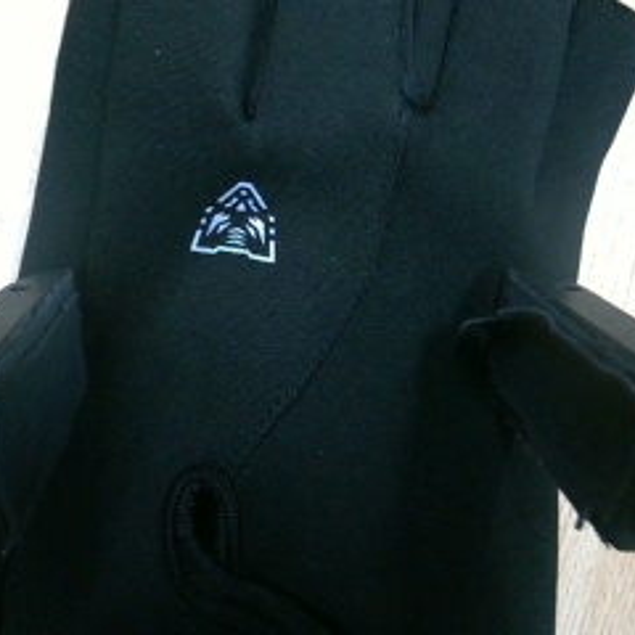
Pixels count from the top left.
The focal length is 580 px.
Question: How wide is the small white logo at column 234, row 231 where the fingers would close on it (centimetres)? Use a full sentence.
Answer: From the image, the width of the small white logo at column 234, row 231 is estimated at 1.2 centimetres.

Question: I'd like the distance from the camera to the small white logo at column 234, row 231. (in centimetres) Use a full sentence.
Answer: The distance between the lens and the small white logo at column 234, row 231 is 9.4 centimetres.

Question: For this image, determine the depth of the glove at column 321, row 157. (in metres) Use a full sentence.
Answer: Measured from the camera, the glove at column 321, row 157 is 0.094 metres away.

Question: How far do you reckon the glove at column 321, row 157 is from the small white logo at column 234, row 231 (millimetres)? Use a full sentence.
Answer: The straight-line distance between the glove at column 321, row 157 and the small white logo at column 234, row 231 is 19 millimetres.

